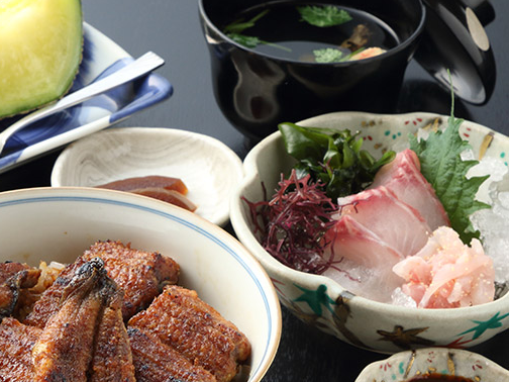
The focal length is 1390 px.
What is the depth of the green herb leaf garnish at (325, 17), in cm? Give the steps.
Edge pixels: (299, 16), (351, 16)
True size: about 2.8 cm
Size in the image = 351 - 299 = 52 px
Depth = focal length * true size / size in the image = 1390 * 2.8 / 52 = 74.8 cm
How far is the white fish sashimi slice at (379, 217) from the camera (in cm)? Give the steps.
Edge pixels: (342, 197), (419, 249)
True size: about 4.3 cm
Size in the image = sqrt((419 - 342)^2 + (249 - 197)^2) = 93 px
Depth = focal length * true size / size in the image = 1390 * 4.3 / 93 = 64.3 cm
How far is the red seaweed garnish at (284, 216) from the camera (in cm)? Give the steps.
Edge pixels: (279, 182), (325, 269)
True size: about 4.6 cm
Size in the image = sqrt((325 - 279)^2 + (269 - 182)^2) = 98 px
Depth = focal length * true size / size in the image = 1390 * 4.6 / 98 = 65.2 cm
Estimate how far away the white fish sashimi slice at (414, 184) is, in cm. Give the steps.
Edge pixels: (376, 173), (449, 224)
True size: about 4.2 cm
Size in the image = sqrt((449 - 376)^2 + (224 - 173)^2) = 89 px
Depth = focal length * true size / size in the image = 1390 * 4.2 / 89 = 65.6 cm
